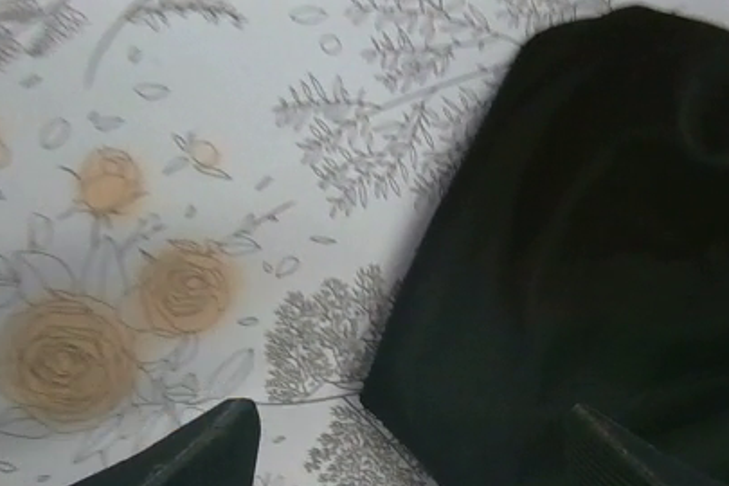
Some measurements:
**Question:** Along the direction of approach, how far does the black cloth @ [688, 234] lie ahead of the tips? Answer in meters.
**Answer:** 0.098 m in the pointing direction.

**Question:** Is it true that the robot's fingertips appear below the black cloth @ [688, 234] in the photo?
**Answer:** Yes.

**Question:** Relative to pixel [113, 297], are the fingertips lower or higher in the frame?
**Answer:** The fingertips are lower in the frame.

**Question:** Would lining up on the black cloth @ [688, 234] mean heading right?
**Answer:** Yes

